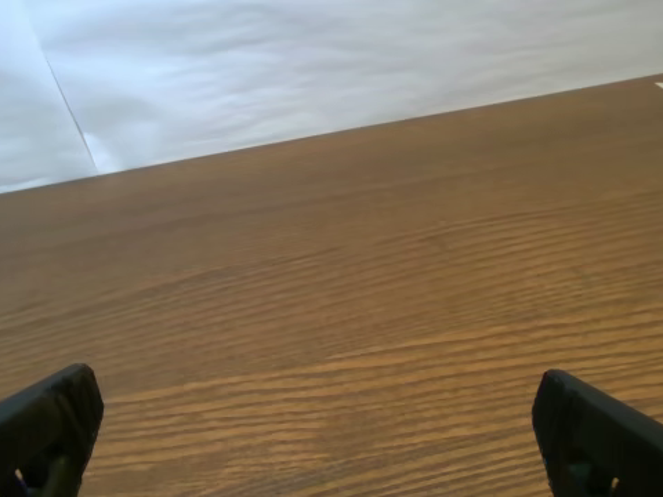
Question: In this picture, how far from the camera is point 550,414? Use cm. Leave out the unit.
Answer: 9.2

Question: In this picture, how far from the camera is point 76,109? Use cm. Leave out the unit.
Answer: 55.0

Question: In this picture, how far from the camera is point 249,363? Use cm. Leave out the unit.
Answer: 30.8

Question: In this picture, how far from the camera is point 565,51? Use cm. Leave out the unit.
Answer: 60.4

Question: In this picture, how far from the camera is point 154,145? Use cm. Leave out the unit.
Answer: 59.1

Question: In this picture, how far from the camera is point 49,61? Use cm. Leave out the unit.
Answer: 51.6

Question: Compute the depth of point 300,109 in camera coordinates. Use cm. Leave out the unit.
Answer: 59.3

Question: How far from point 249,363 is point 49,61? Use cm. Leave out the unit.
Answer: 45.6

